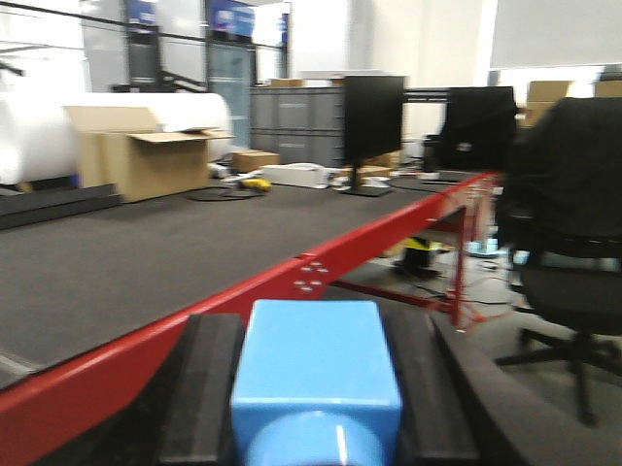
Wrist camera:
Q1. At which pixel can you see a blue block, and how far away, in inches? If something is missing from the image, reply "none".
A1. <317, 354>, 3.8 in

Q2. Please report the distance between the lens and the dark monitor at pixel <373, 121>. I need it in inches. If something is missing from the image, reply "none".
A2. 69.4

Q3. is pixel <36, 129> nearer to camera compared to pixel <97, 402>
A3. no

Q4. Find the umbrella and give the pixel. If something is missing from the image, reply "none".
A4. none

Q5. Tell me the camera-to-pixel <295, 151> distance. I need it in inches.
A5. 95.0

